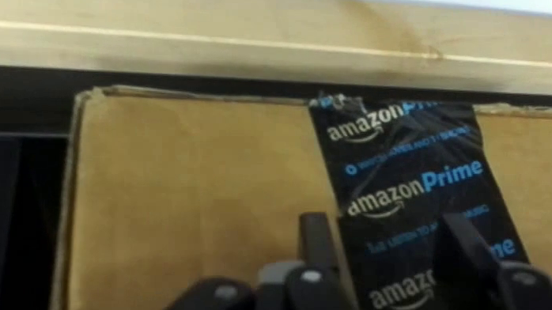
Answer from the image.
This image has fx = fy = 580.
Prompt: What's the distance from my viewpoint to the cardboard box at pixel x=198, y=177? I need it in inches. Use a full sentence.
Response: The distance between the lens and the cardboard box at pixel x=198, y=177 is 7.6 inches.

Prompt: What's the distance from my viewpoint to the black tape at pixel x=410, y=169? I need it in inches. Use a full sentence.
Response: Looking through the camera, the black tape at pixel x=410, y=169 is about 8.3 inches away.

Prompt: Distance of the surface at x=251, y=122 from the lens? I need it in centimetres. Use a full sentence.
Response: The surface at x=251, y=122 has a depth from the camera of 21.3 centimetres.

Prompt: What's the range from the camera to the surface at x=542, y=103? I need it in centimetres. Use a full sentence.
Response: The z-distance from the camera to the surface at x=542, y=103 is 30.0 centimetres.

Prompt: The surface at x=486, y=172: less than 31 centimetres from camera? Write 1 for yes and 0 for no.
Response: 1

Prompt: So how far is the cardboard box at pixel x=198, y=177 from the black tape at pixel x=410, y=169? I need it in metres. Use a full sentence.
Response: The vector from the cardboard box at pixel x=198, y=177 to the black tape at pixel x=410, y=169 has a length of 0.077 metres.

